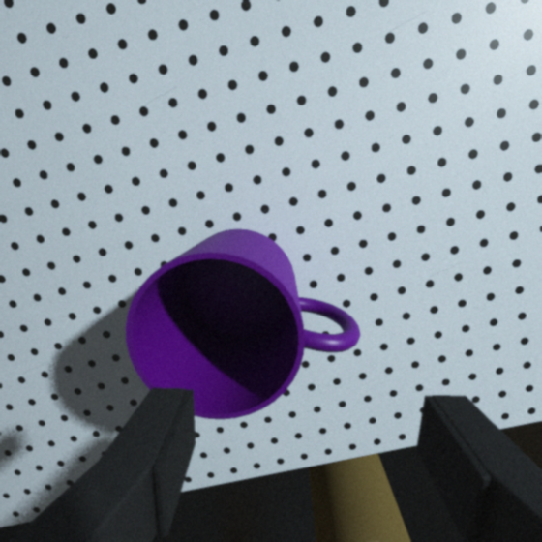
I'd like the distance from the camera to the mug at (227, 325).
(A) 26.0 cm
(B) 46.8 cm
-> A
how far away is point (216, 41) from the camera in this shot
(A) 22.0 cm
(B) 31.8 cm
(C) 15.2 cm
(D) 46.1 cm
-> A
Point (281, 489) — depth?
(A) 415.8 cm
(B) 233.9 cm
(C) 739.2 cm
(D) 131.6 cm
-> D
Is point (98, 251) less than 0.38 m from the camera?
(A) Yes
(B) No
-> A
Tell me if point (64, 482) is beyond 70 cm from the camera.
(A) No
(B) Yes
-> A
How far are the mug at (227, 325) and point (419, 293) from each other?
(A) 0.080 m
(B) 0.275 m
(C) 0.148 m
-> C
